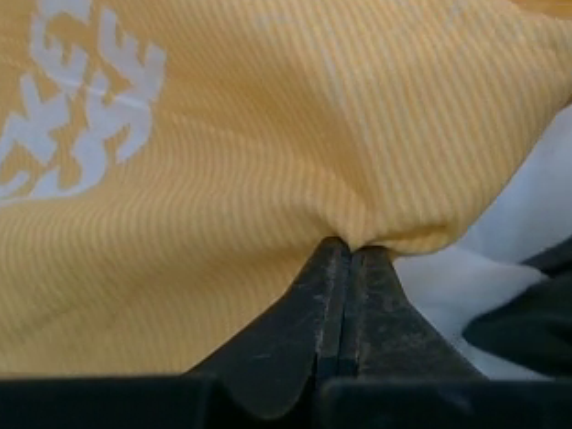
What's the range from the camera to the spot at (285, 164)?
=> I'd estimate 17.2 cm.
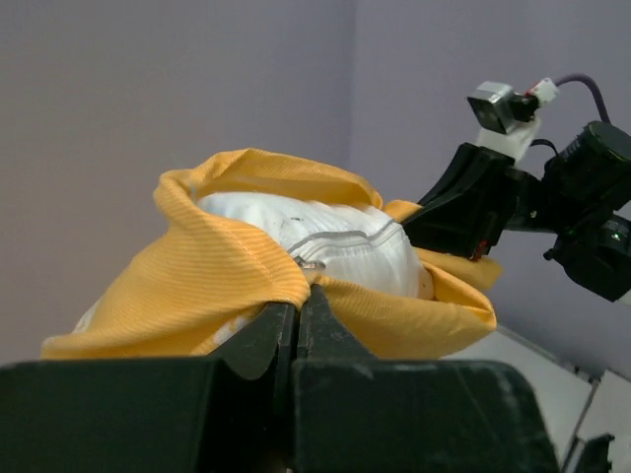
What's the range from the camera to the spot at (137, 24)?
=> I'd estimate 51.5 cm.
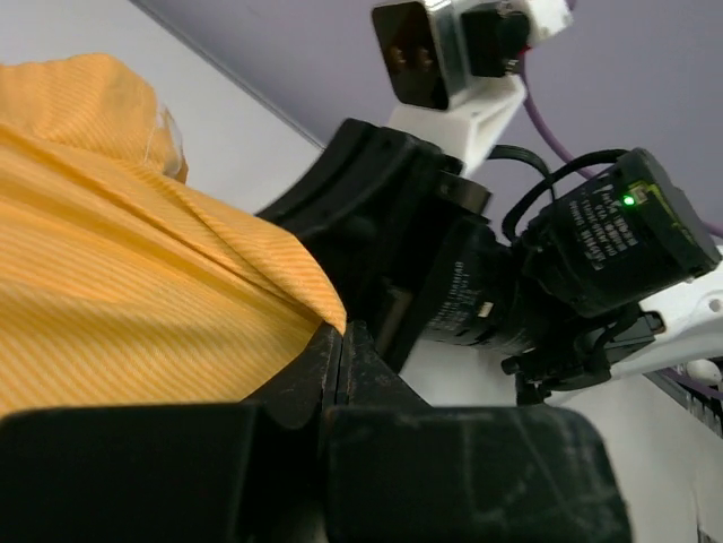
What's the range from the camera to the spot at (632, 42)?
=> I'd estimate 47.9 cm.
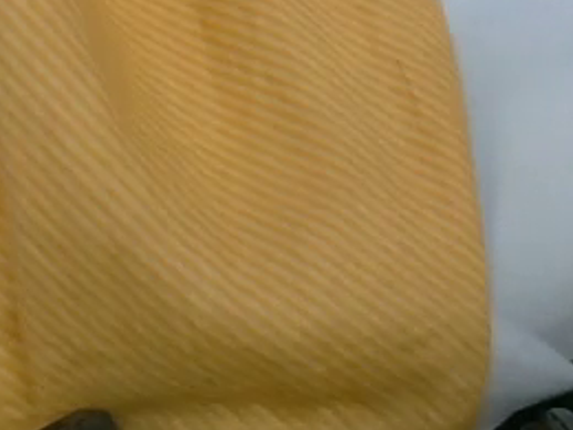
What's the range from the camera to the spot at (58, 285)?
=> I'd estimate 14.1 cm.
